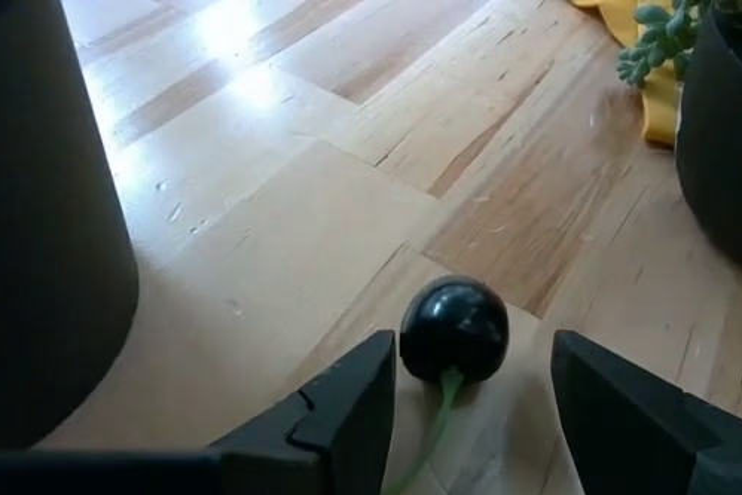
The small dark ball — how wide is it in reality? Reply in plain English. Best guess: 1.0 inches.
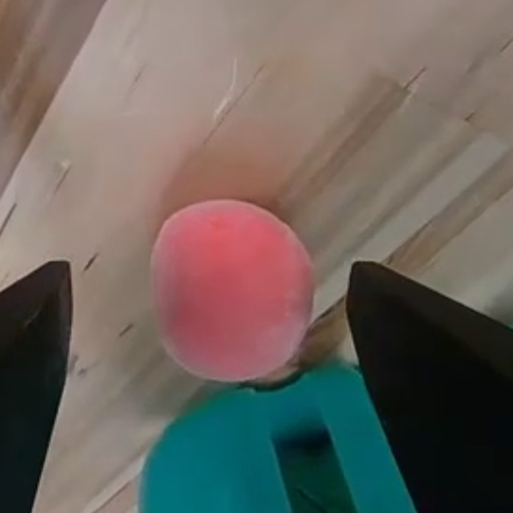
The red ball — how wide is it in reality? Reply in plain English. Best guess: 1.1 inches.
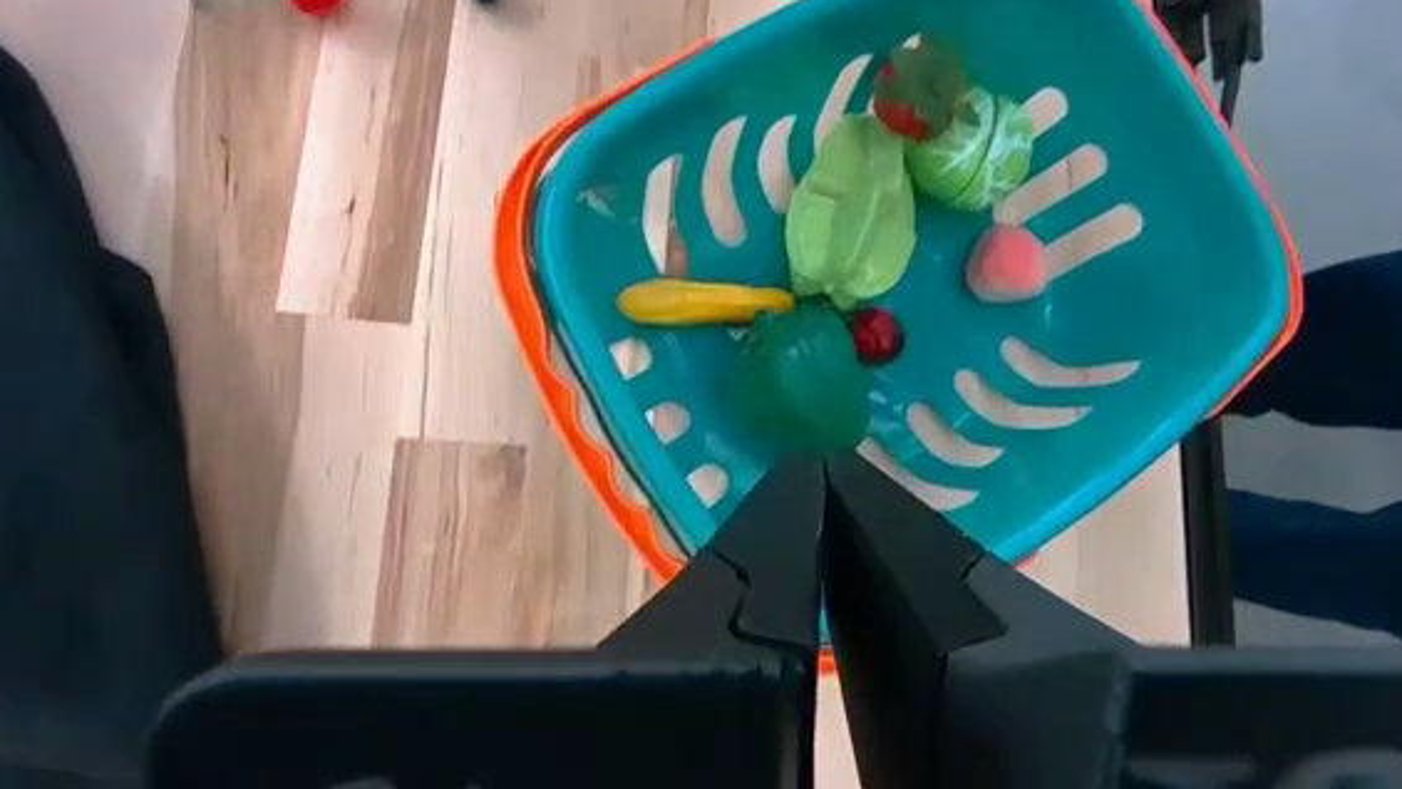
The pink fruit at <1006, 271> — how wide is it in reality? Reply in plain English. Best guess: 1.1 inches.
